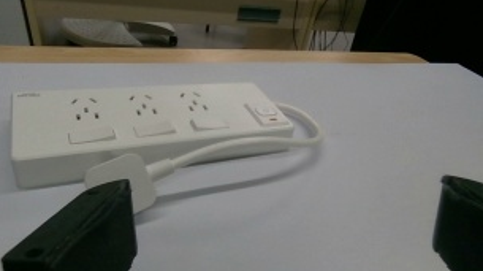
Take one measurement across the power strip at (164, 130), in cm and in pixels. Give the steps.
Actual size ≈ 20.9 cm
Edges: (13, 140), (290, 122)
Size in pixels = √((290 − 13)² + (140 − 122)²) = 278 px
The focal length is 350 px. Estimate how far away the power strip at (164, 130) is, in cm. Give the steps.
Depth = focal length × actual size / size in pixels = 350 × 20.9 / 278 = 26.3 cm
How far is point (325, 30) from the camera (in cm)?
177.5
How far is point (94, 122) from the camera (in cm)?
25.4
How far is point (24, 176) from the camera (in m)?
0.221
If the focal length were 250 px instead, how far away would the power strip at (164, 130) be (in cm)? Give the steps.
Depth = focal length × actual size / size in pixels = 250 × 20.9 / 278 = 18.8 cm
